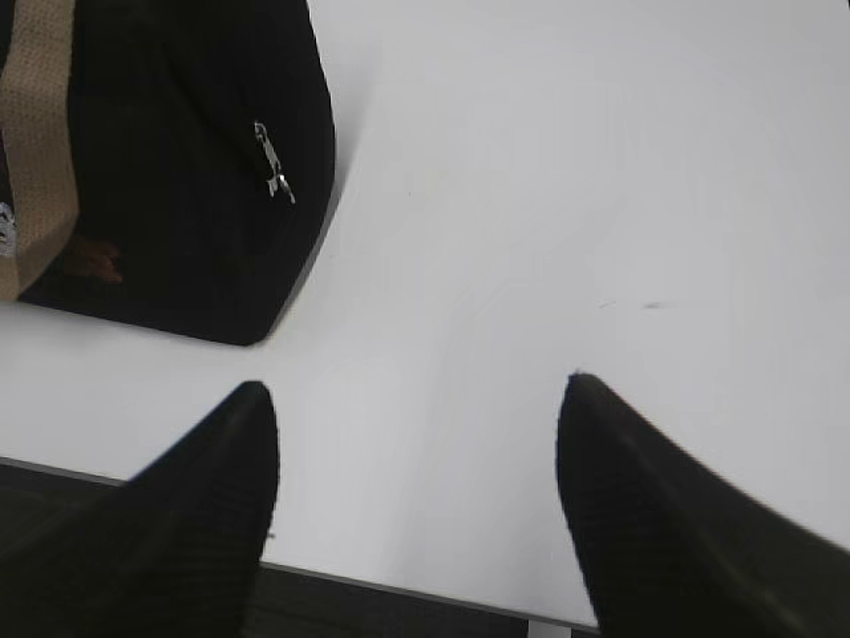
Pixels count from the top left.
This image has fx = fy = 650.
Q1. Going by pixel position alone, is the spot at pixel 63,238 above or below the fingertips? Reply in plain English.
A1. In the frame, the spot at pixel 63,238 is above the fingertips.

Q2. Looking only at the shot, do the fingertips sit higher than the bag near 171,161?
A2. No.

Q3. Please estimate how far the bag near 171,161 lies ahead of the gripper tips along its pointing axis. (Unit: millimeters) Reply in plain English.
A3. The forward offset of the bag near 171,161 from the gripper's fingertips along the gripper's axis is 183 mm.

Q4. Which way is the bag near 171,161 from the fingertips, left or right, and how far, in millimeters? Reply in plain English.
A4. With respect to the gripper tips, the lateral displacement of the bag near 171,161 is 104 mm to the left.

